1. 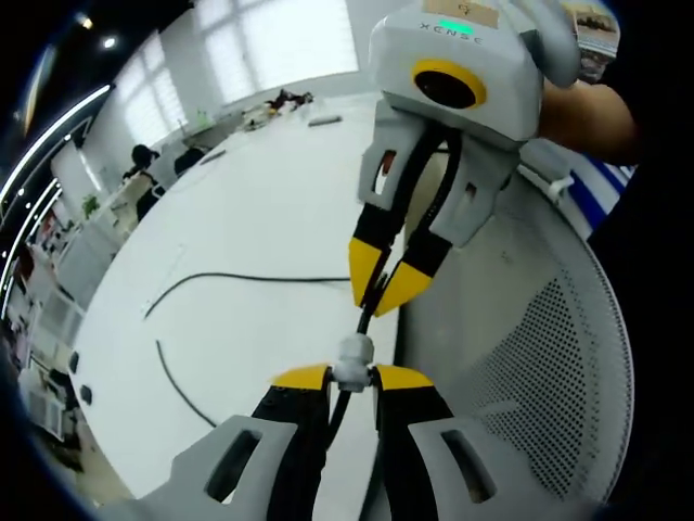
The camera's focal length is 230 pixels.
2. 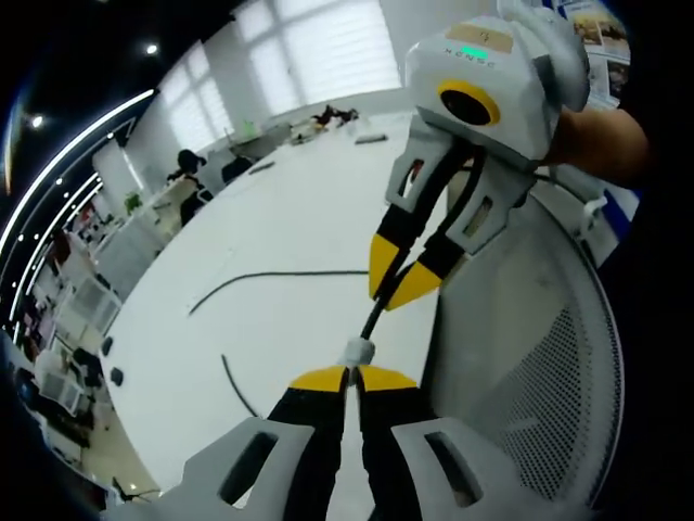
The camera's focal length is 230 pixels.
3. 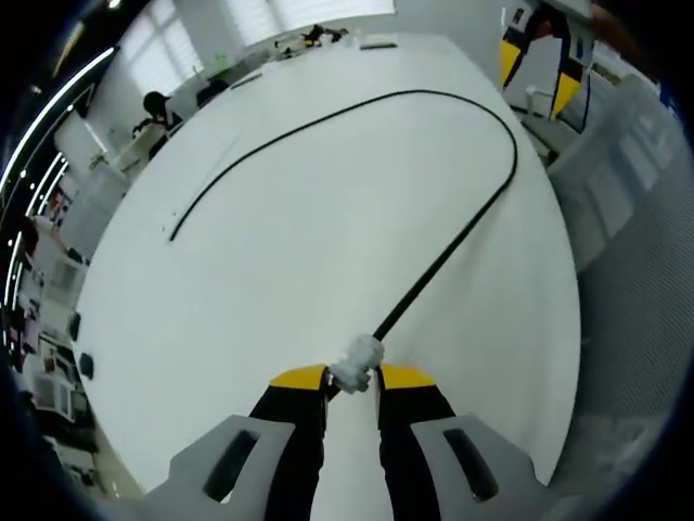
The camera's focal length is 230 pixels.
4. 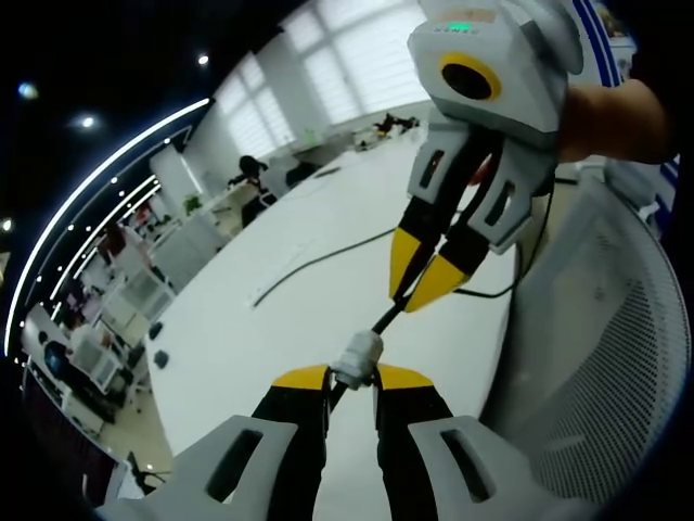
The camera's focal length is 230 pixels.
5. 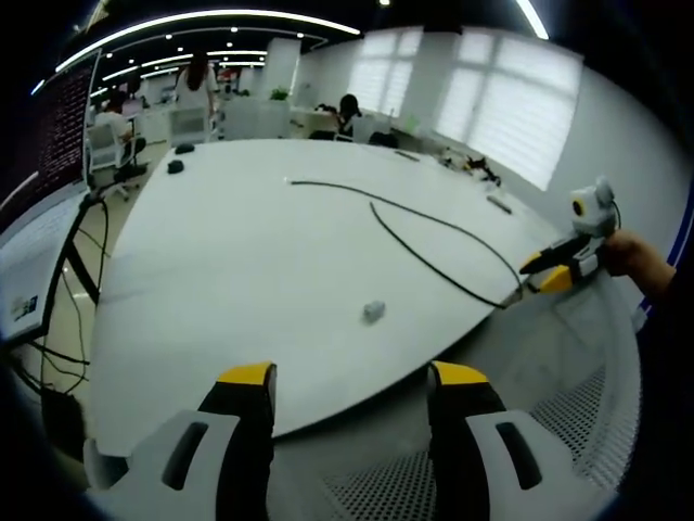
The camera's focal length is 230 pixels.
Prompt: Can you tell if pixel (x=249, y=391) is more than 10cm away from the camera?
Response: no

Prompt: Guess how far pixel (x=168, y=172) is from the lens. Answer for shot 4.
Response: It's about 328.6cm away.

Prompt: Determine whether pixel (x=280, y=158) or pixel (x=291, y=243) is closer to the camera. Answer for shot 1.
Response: That would be pixel (x=291, y=243).

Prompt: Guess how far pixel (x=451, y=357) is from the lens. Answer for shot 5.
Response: 28.4cm.

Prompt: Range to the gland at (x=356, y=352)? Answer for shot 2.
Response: It's 11.5cm away.

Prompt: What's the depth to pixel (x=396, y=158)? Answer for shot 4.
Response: Its depth is about 105.7cm.

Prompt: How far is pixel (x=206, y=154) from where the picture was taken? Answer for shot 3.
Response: Roughly 41.1cm from the viewpoint.

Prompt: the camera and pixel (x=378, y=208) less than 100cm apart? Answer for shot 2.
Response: yes

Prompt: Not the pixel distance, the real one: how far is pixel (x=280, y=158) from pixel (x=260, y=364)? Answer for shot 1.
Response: That's roughly 70.7cm.

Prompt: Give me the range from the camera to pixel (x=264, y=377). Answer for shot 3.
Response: About 17.8cm.

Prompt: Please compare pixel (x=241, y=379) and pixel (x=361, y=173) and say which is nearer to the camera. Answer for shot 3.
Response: I'd say pixel (x=241, y=379).

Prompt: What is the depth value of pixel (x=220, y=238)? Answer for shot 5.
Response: It's 36.5cm away.

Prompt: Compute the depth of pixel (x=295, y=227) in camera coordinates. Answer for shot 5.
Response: About 44.0cm from the camera.

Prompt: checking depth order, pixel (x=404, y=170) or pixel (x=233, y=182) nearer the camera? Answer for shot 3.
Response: Pixel (x=404, y=170) is in front.

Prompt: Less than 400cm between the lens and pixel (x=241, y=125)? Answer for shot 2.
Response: yes

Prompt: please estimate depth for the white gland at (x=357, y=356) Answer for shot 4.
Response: Approximately 11.1cm.

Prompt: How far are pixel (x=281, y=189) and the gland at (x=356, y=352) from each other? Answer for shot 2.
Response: Somewhere around 86.4cm.

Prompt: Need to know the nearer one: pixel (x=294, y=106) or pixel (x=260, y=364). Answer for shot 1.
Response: Pixel (x=260, y=364) is nearer.

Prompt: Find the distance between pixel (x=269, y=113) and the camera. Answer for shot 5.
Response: Roughly 114.4cm from the viewpoint.

